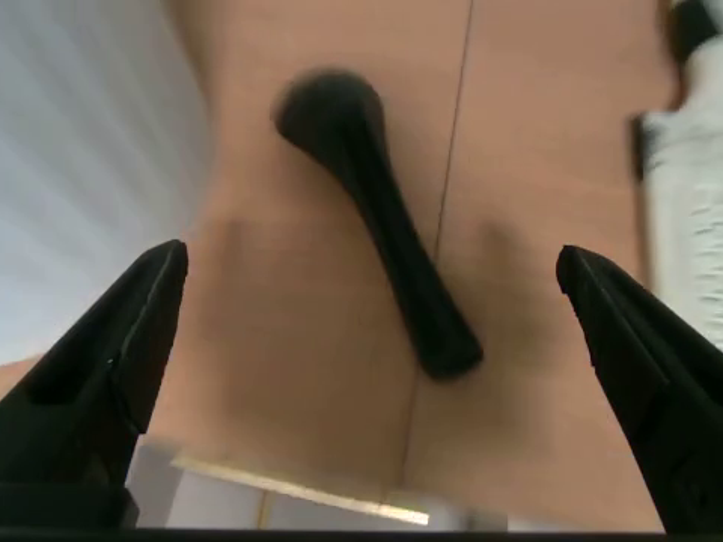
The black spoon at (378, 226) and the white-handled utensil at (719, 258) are 101 millimetres apart.
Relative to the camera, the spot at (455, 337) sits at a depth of 145 millimetres.
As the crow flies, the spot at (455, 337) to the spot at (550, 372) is 29 millimetres.
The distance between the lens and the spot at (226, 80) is 186 millimetres.
